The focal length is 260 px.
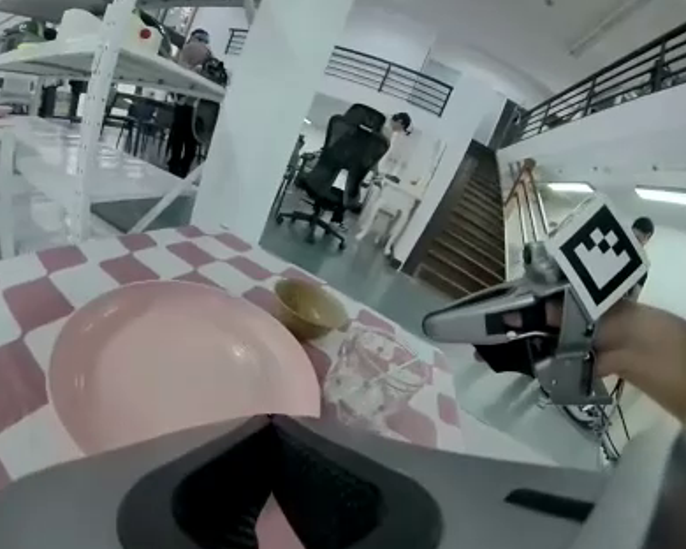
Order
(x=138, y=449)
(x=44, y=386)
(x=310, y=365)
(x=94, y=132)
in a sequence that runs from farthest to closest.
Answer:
(x=94, y=132) > (x=310, y=365) > (x=44, y=386) > (x=138, y=449)

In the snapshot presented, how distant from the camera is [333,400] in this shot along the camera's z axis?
29.6 cm

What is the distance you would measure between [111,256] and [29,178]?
709 millimetres

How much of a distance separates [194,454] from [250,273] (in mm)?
432

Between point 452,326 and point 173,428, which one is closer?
point 173,428

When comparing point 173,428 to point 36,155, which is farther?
point 36,155

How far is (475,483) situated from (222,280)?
41.5 centimetres

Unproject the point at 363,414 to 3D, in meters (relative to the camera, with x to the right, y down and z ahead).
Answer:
(0.030, 0.165, 0.301)

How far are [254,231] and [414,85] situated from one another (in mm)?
6312

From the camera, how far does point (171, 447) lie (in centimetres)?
5.7

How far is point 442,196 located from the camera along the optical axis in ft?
8.399

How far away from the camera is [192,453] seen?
5.7cm

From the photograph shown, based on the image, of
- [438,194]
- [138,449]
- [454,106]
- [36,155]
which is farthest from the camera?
[454,106]

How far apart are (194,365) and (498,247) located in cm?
416.0

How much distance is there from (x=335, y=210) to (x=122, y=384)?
2.181 m

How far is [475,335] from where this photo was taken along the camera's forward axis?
0.228 meters

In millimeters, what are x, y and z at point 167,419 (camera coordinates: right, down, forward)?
(-138, 122, 168)

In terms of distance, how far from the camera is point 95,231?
102.4 cm

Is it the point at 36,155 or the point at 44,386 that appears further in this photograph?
the point at 36,155

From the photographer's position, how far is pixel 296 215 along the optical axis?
2436 mm

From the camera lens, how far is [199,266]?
1.315ft

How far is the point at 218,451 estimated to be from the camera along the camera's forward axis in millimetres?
61

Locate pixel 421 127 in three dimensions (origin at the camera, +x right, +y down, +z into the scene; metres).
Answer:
(1.803, -3.146, 5.556)
